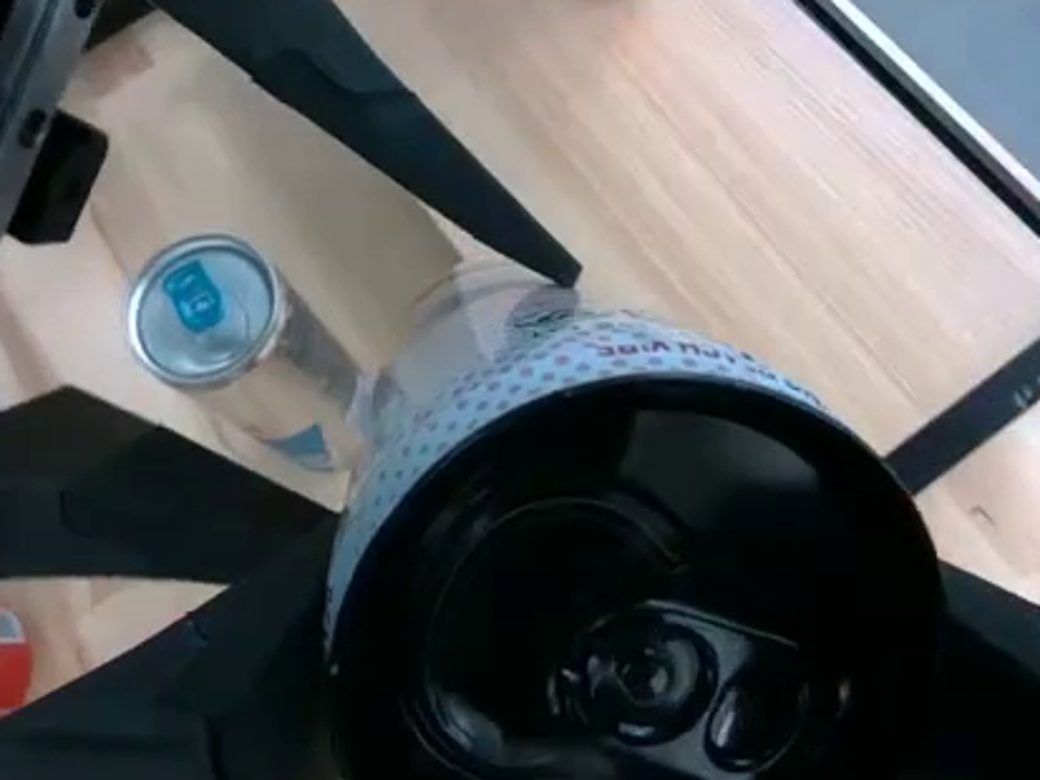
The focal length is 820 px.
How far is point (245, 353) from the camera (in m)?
0.26
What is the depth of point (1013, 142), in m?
1.31
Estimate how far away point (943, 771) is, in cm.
7.5
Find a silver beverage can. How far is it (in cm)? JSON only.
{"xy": [227, 335], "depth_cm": 26.3}
